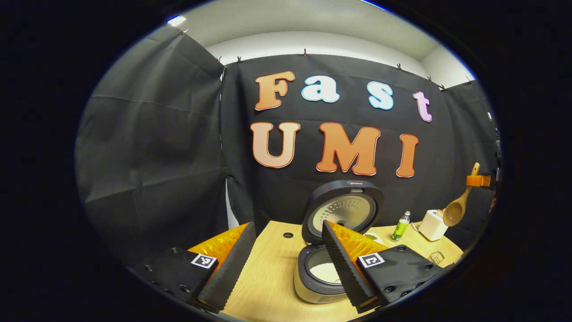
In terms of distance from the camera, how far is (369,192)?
11.82 inches

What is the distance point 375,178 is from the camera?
742mm

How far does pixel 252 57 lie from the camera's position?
33.04 inches

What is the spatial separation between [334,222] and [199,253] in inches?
14.94

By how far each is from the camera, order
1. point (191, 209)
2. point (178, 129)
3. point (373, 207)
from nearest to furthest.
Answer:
point (373, 207) < point (178, 129) < point (191, 209)

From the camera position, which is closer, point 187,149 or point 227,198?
point 187,149

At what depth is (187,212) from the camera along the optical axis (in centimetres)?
60.8

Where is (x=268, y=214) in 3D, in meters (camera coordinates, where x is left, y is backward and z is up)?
(0.126, -1.005, -0.430)

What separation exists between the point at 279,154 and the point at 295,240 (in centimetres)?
57.6

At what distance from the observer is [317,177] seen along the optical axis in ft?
2.724

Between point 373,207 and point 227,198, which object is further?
point 227,198

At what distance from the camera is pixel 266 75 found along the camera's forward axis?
0.835 meters

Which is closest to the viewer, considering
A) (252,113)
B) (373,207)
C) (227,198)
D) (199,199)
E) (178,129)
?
(373,207)

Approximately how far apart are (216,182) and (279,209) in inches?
18.74

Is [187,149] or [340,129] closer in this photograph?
[187,149]

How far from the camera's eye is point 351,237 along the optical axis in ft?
0.327

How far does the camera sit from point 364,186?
0.295 meters

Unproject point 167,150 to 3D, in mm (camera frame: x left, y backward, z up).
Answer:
(574, -519, 74)

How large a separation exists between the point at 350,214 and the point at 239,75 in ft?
4.000

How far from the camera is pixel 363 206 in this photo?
0.339 m

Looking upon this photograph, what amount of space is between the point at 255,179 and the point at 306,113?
606mm

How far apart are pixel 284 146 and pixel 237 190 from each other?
524 mm

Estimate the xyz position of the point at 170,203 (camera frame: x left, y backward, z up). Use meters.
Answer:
(0.563, -0.501, -0.220)
